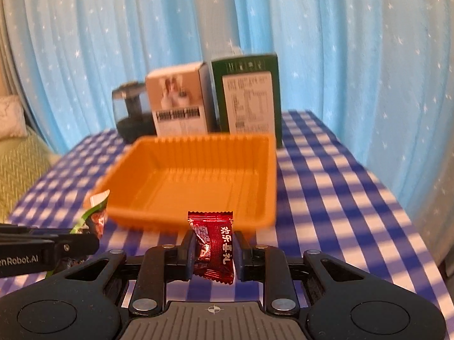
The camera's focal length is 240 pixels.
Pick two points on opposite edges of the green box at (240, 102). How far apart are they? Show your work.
Actual size ≈ 12.5 cm
Opposite edges: (217, 104), (280, 100)
Apparent size = √((280 − 217)² + (104 − 100)²) = 63 px
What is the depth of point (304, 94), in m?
0.683
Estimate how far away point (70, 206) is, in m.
0.426
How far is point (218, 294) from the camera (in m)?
0.250
